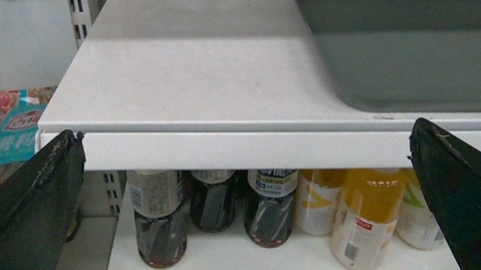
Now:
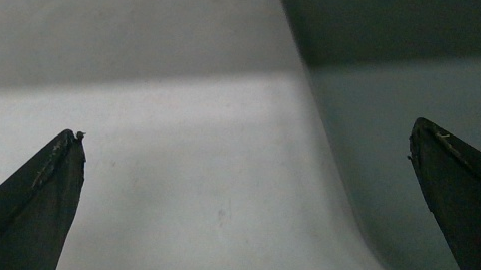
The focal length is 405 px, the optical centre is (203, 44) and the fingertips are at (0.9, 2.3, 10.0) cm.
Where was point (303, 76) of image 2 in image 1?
[308, 36]
